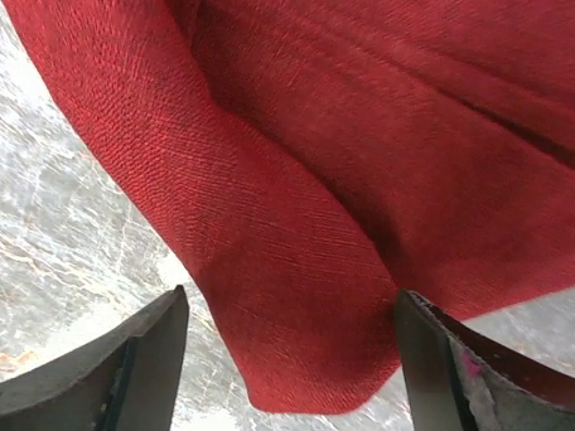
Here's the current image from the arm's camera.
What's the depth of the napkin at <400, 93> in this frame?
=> The depth is 143 millimetres.
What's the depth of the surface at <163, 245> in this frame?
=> The depth is 168 millimetres.
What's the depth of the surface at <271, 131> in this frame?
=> The depth is 150 millimetres.
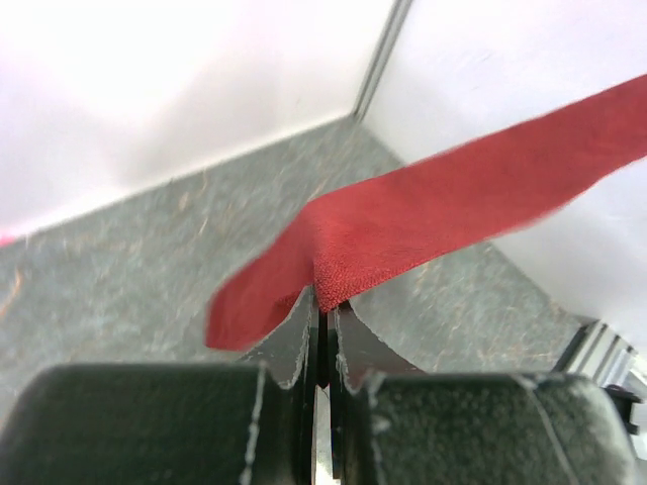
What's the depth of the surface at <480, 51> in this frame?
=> The depth is 752 millimetres.
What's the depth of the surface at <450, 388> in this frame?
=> The depth is 33 millimetres.
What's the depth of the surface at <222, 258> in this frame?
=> The depth is 668 millimetres.
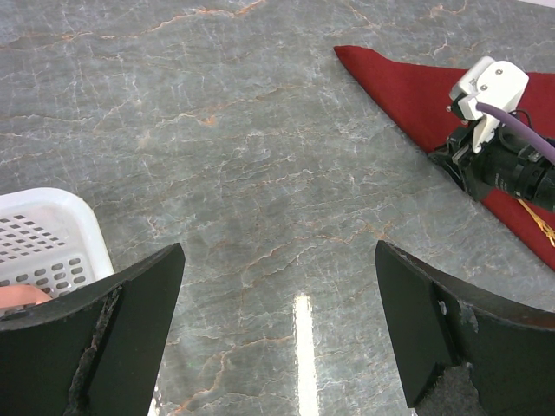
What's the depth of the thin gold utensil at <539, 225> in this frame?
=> The depth is 496 millimetres.
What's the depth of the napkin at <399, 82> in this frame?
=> The depth is 475 millimetres.
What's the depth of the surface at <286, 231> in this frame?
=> The depth is 405 millimetres.
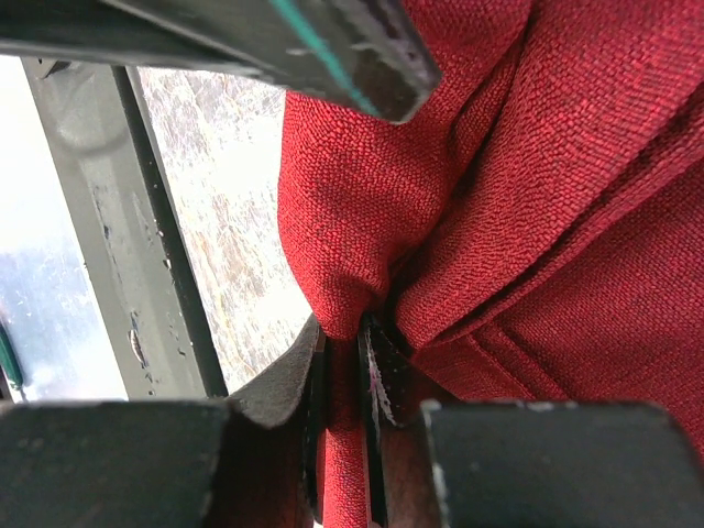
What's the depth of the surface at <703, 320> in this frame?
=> The depth is 94 millimetres.
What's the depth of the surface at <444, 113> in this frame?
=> The depth is 100 millimetres.
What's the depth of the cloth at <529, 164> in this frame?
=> The depth is 98 millimetres.
